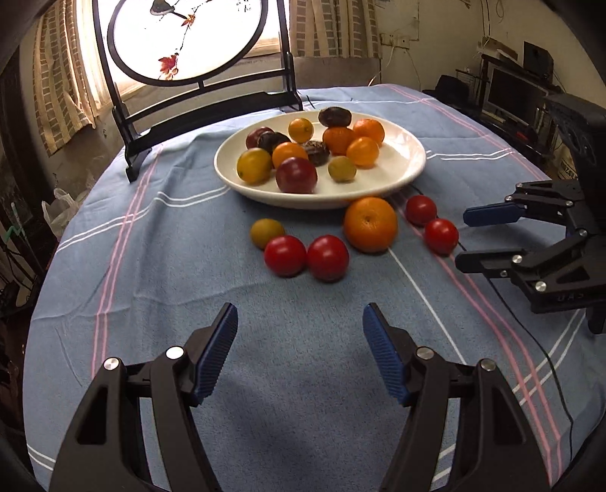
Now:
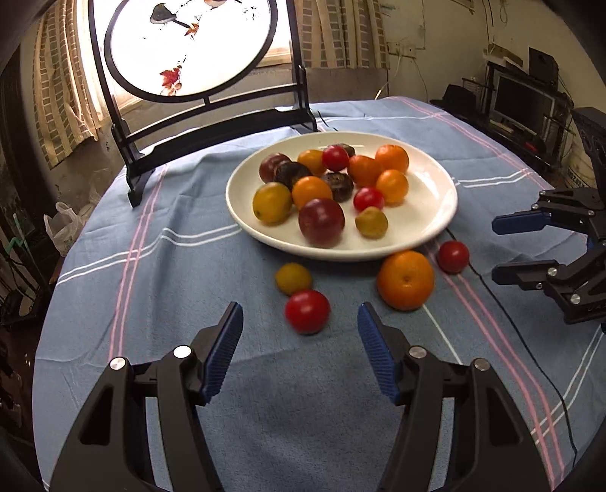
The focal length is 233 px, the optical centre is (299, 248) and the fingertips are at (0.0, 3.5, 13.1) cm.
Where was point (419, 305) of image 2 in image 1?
[384, 248]
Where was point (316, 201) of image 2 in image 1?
[291, 159]
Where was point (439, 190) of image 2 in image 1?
[410, 154]
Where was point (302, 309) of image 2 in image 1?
[278, 250]
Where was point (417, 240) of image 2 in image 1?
[379, 187]
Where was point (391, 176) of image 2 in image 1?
[362, 142]
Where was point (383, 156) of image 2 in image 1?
[359, 127]
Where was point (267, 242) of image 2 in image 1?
[247, 193]
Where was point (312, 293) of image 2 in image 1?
[288, 237]
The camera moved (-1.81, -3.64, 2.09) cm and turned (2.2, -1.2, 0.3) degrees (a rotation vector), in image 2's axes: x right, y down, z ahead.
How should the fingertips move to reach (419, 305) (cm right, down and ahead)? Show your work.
Same point in image 1: (384, 248)
Lens distortion: too large to triangulate
Estimated depth ≈ 14.8 cm
Right of the camera ≈ 8.6 cm
Down from the camera ≈ 4.0 cm
Offset = (right, down, depth) − fingertips = (8.6, 4.0, 14.8) − (0.0, 3.5, 13.1) = (8.6, 0.5, 1.7) cm
Would closing now pinch that exact spot? no
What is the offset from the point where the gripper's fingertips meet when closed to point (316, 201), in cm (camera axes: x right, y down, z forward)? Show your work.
Same point in image 1: (291, 159)
Lens distortion: too large to triangulate
Estimated depth ≈ 18.7 cm
Right of the camera = (x − centre x) × depth / focal length = (316 − 299) × 18.7 / 233 = 1.4 cm
Down from the camera = (y − centre y) × depth / focal length = (201 − 248) × 18.7 / 233 = -3.8 cm
Offset = (right, down, depth) − fingertips = (1.4, -3.8, 18.7) − (0.0, 3.5, 13.1) = (1.4, -7.3, 5.6) cm
Would closing now pinch that exact spot? no
